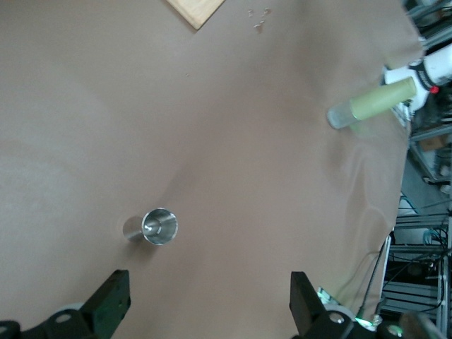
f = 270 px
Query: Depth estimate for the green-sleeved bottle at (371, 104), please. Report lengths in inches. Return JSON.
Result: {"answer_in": 28.8}
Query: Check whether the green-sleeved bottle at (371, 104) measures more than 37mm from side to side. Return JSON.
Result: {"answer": true}
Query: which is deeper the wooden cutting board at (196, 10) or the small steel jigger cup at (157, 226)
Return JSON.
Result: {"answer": "wooden cutting board"}
